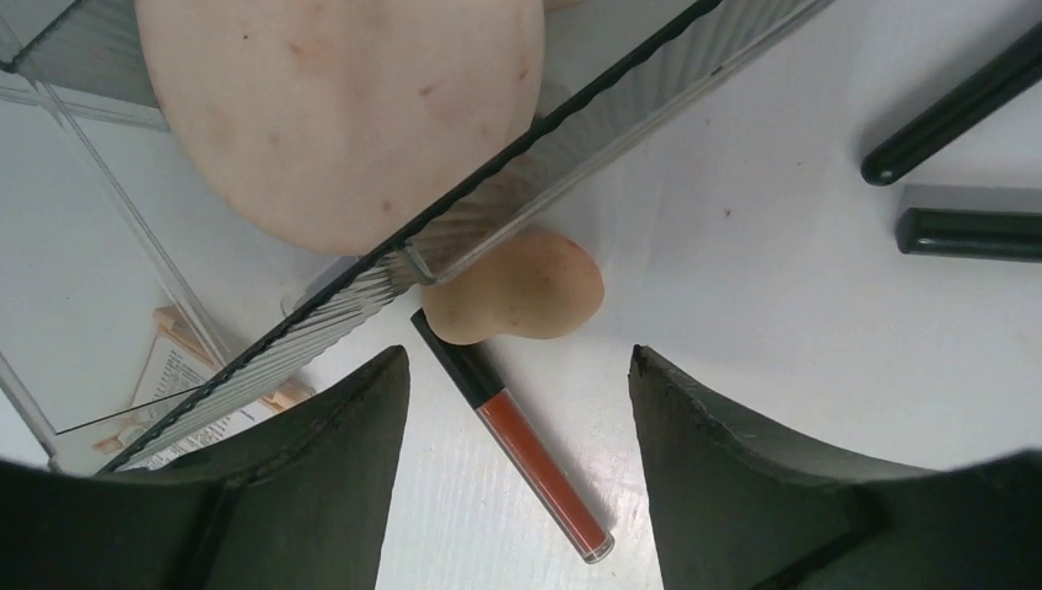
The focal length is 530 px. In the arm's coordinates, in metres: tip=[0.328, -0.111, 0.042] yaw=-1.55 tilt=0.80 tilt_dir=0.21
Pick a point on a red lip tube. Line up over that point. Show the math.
Red lip tube: at (476, 377)
Where the gripper would land: (537, 338)
Offset right in the image ≈ -0.019 m
Offset up in the image ≈ -0.012 m
Image right, in the arm's axes = (cos(yaw), sin(yaw)) = (cos(-1.55), sin(-1.55)) = (0.021, -1.000)
Image up, in the arm's axes = (-sin(yaw), cos(yaw)) = (1.000, 0.021)
Move = offset right * image right + offset up * image up = -0.019 * (0.021, -1.000) + (-0.012) * (1.000, 0.021) = (-0.012, 0.019) m
Goal = tip + move = (0.328, -0.111) + (-0.012, 0.019) = (0.316, -0.092) m
Distance to move = sqrt((-0.012)^2 + 0.019^2) = 0.022 m
Already lined up (within 0.02 m)? 0.022 >= 0.02, so no
